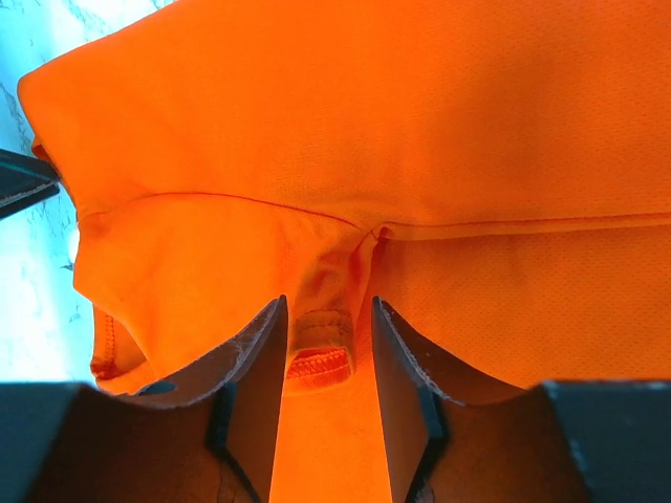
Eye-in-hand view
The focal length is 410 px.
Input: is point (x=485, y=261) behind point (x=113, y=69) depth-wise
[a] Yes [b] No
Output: [b]
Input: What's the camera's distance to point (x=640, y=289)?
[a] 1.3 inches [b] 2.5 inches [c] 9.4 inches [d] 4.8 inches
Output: [d]
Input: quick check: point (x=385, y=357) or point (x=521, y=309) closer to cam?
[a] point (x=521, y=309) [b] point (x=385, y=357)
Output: [b]
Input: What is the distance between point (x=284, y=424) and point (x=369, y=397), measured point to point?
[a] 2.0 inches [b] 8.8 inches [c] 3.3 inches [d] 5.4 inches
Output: [a]
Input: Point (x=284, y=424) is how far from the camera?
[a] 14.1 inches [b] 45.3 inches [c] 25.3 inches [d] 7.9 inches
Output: [d]
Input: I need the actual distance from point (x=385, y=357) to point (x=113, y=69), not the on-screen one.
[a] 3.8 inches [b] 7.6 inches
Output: [b]
